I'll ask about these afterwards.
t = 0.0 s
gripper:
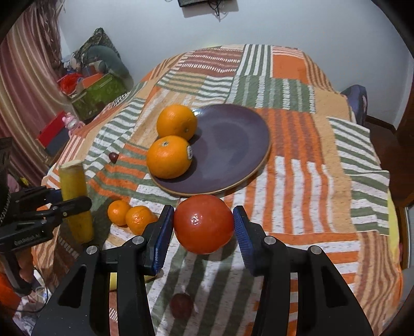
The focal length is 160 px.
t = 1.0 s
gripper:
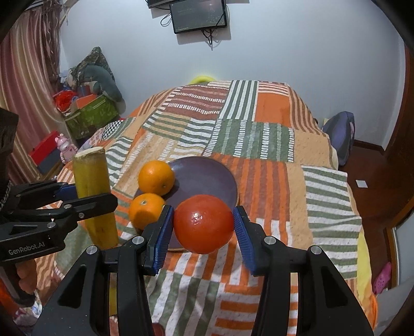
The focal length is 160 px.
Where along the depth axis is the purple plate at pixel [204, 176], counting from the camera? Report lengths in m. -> ~0.296 m
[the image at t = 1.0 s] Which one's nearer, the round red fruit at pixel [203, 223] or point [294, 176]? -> The round red fruit at pixel [203, 223]
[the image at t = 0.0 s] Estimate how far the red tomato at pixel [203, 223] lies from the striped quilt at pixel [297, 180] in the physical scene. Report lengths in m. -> ~0.132 m
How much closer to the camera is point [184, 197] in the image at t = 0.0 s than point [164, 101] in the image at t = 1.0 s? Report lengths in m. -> 0.310 m
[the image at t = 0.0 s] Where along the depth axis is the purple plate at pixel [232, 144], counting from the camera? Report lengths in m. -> ~0.229 m
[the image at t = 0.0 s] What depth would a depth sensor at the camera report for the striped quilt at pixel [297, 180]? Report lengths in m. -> ~0.166 m
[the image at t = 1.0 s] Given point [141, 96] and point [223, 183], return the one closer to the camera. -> Point [223, 183]
